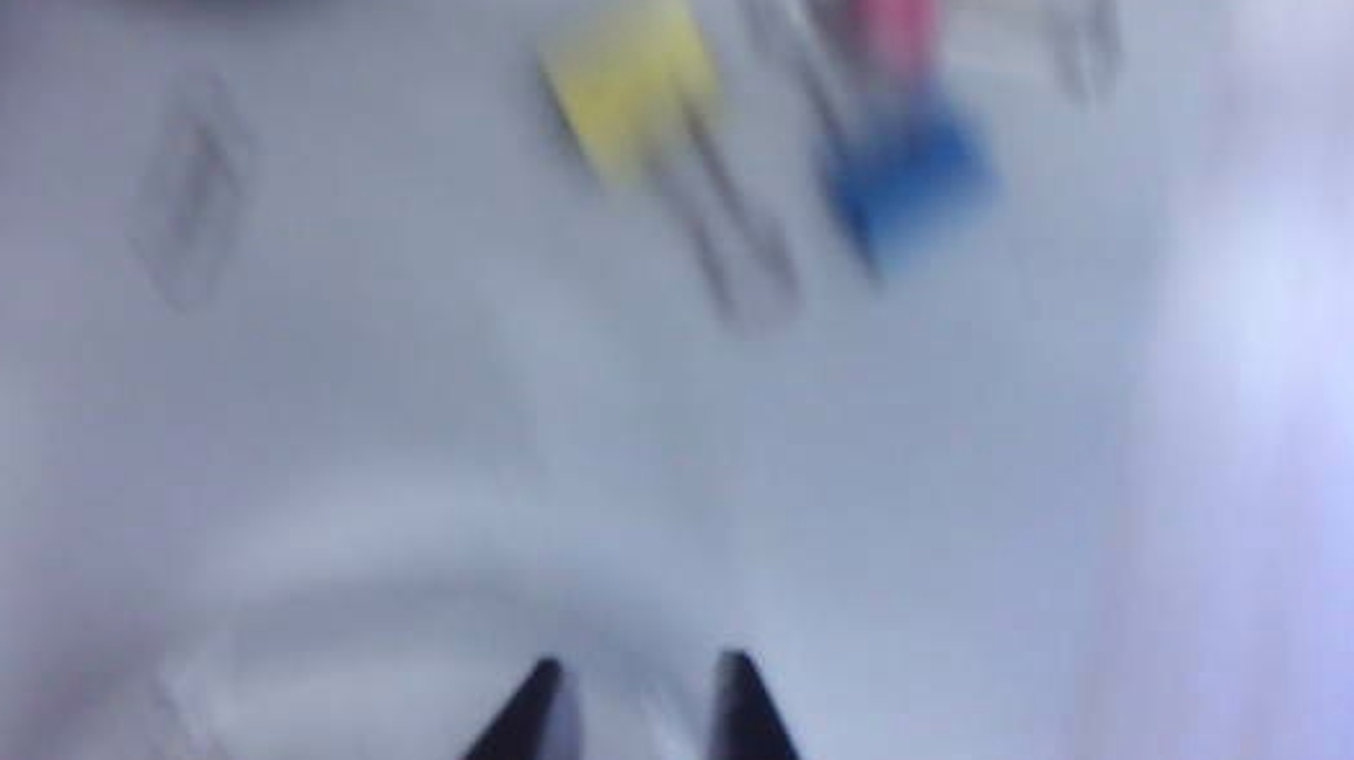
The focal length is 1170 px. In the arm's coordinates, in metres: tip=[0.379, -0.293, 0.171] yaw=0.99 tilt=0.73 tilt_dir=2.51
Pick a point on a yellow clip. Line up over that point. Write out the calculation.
Yellow clip: pixel (631, 81)
Spot straight below the gripper: (675, 590)
Offset right in the image: about -0.010 m
Offset up in the image: about 0.079 m
Image right, in the arm's axes = (cos(yaw), sin(yaw)) = (cos(0.99), sin(0.99)) = (0.549, 0.836)
Image up, in the arm's axes = (-sin(yaw), cos(yaw)) = (-0.836, 0.549)
Move = offset right * image right + offset up * image up = -0.010 * (0.549, 0.836) + 0.079 * (-0.836, 0.549) = (-0.072, 0.035) m
Target = tip + move = (0.379, -0.293) + (-0.072, 0.035) = (0.307, -0.258) m
Length of the move = sqrt((-0.072)^2 + 0.035^2) = 0.080 m
Lined up to begin with (within 0.02 m)? 0.080 >= 0.02, so no
